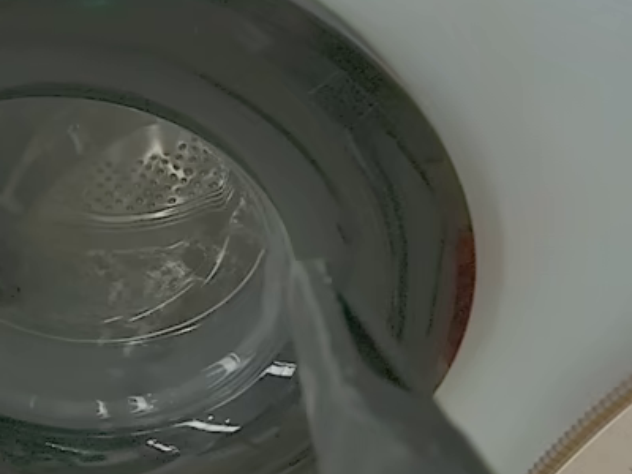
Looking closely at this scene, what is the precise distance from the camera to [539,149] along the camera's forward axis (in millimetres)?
496

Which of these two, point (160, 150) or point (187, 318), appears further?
point (187, 318)

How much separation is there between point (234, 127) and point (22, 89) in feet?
0.381

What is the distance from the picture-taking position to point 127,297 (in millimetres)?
578

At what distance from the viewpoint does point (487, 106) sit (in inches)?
18.56

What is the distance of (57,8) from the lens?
35.1cm

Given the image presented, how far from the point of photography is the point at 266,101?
406 millimetres

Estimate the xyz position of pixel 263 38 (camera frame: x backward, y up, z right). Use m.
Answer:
(-0.377, 0.095, -0.026)

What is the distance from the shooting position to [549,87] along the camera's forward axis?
1.545ft

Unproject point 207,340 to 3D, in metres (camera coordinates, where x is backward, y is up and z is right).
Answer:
(-0.607, -0.081, -0.085)

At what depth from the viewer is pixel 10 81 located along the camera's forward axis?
0.386m

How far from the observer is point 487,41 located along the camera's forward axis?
17.59 inches

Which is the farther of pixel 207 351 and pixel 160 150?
pixel 207 351

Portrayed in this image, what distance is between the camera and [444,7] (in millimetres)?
429

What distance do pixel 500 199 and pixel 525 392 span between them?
186 millimetres

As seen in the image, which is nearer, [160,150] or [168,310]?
[160,150]

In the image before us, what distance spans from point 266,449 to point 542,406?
0.698 ft

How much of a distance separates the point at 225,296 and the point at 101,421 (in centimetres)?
15.1

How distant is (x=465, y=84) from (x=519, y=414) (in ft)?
0.972

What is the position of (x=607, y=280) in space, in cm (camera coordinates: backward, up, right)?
(-57.0, -2.9, 18.6)

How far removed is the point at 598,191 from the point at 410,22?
17.2 cm
